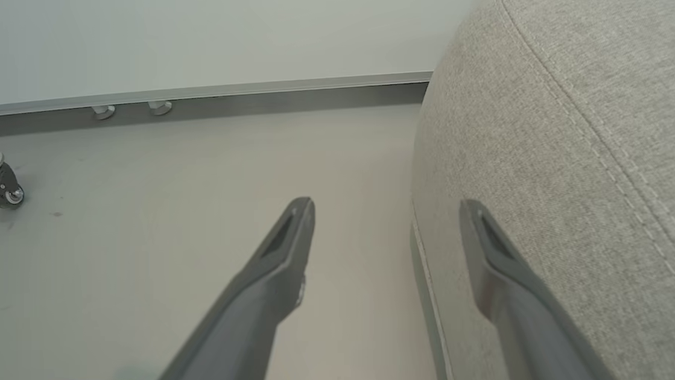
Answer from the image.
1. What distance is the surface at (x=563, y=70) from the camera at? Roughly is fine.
It's roughly 17 centimetres from the lens.
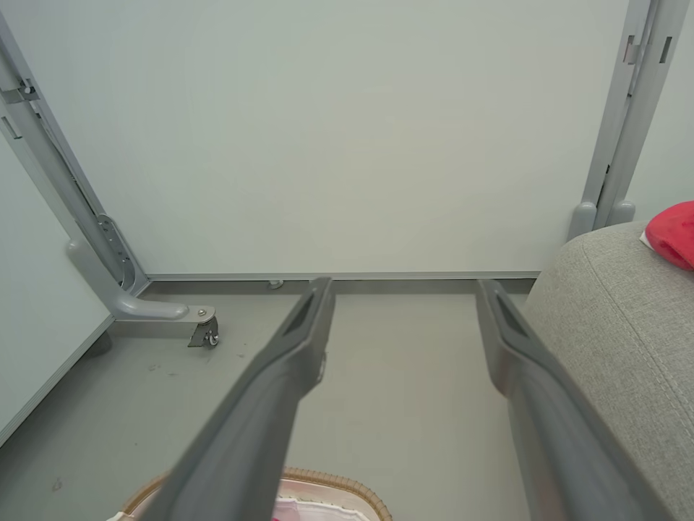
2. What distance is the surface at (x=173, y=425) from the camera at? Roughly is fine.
It's roughly 65 centimetres from the lens.
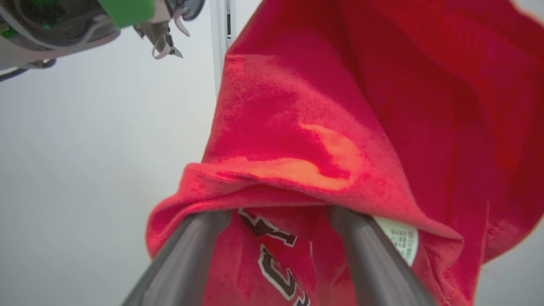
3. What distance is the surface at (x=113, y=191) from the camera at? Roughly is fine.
It's roughly 48 centimetres from the lens.
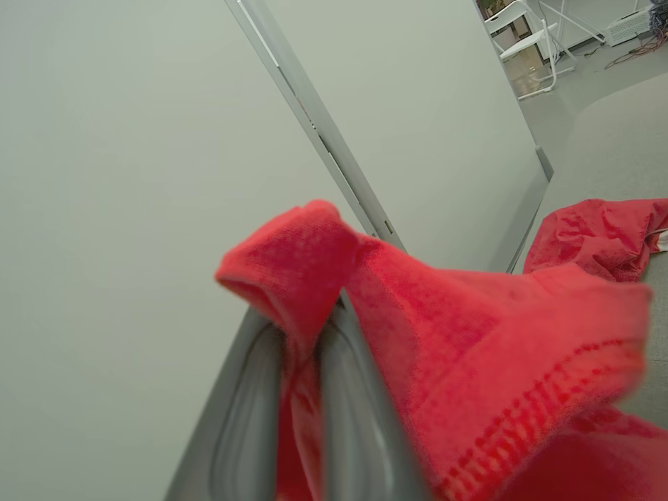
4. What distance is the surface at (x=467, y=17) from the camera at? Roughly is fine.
It's roughly 119 centimetres from the lens.
